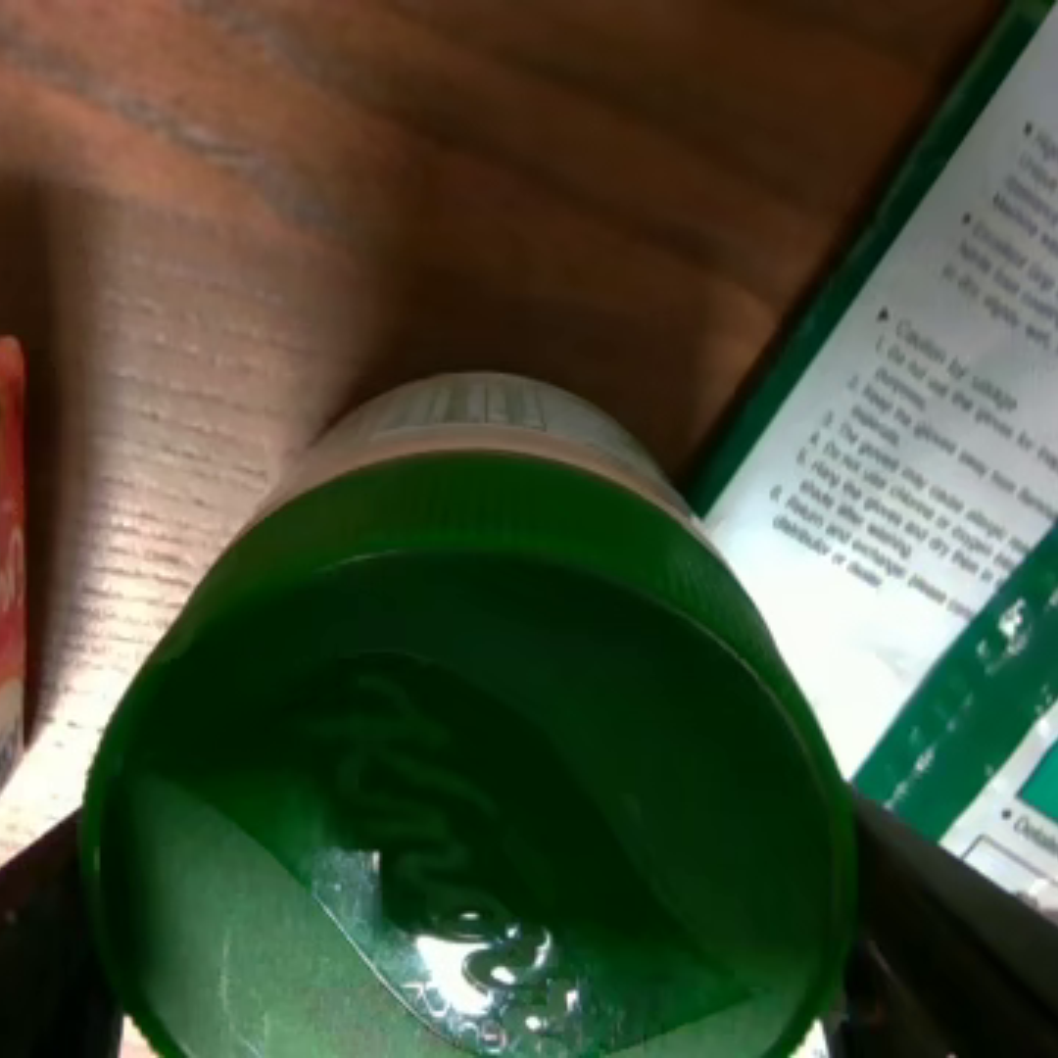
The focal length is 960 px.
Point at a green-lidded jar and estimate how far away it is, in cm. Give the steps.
Location: (468, 812)
Edge pixels: (116, 715), (809, 715)
Apparent span = 809 - 116 = 693 px
Actual span ≈ 5.5 cm
Distance = focal length · actual span / apparent span = 960 · 5.5 / 693 = 7.6 cm
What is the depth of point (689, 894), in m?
0.08
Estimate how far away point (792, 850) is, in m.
0.08
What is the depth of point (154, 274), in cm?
14.6
